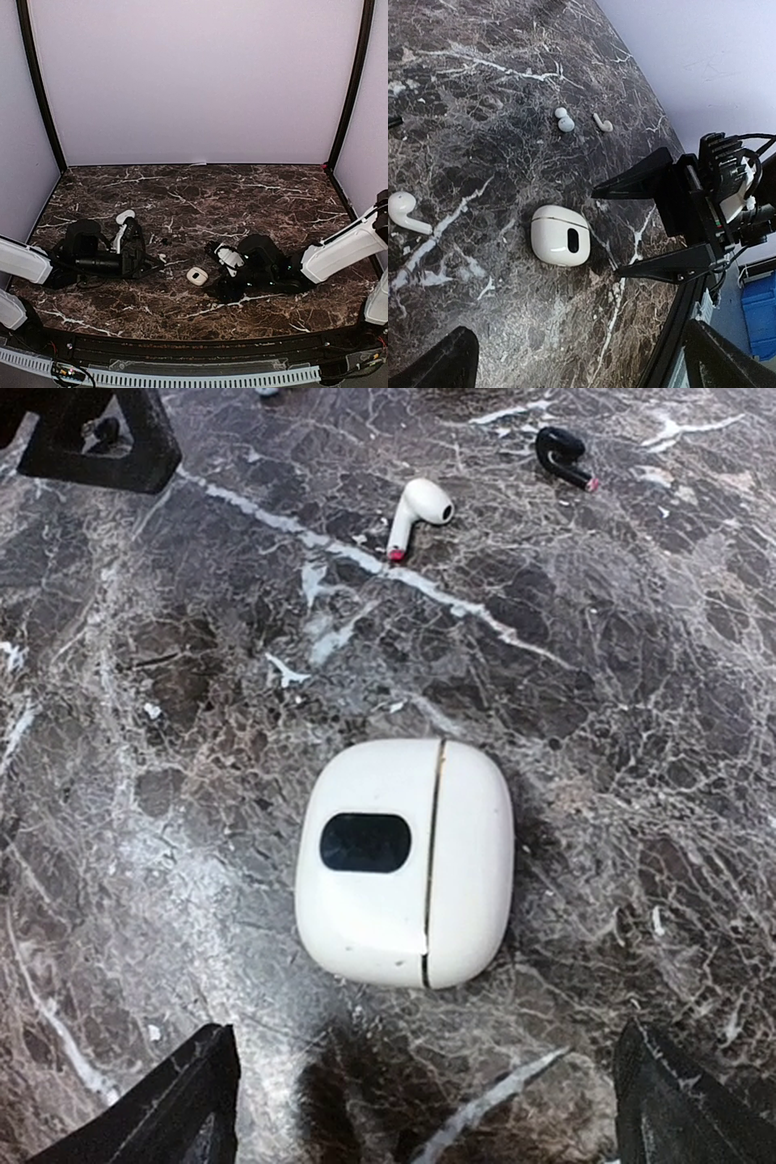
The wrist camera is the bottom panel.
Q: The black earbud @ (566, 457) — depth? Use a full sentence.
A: The black earbud @ (566, 457) lies at roughly 0.171 meters from the camera.
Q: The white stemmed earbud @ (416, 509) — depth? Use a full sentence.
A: The white stemmed earbud @ (416, 509) lies at roughly 0.167 meters from the camera.
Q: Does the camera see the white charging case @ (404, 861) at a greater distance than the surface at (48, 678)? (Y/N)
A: N
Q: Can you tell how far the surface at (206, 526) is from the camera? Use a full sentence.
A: In camera coordinates, the surface at (206, 526) has a depth of 0.200 meters.
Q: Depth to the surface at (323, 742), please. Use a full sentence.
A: The distance from the camera to the surface at (323, 742) comes out to 0.147 meters.
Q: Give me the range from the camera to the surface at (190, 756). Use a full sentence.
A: Looking through the camera, the surface at (190, 756) is about 0.154 meters away.
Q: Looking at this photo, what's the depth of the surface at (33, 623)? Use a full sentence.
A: From the lens, the surface at (33, 623) is about 0.203 meters away.
